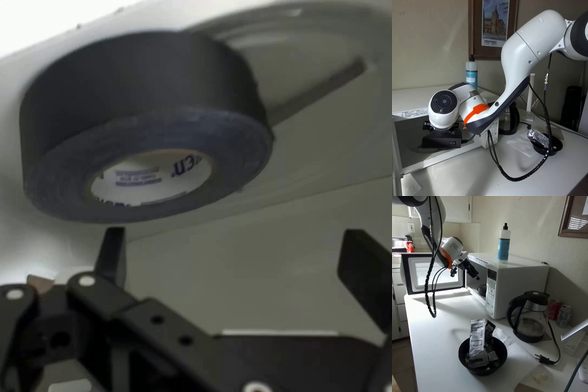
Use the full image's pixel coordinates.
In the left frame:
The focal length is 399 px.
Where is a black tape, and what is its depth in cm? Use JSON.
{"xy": [147, 128], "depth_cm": 19.6}
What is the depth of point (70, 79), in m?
0.20
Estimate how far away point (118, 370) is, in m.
0.10
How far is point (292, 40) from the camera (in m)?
0.22
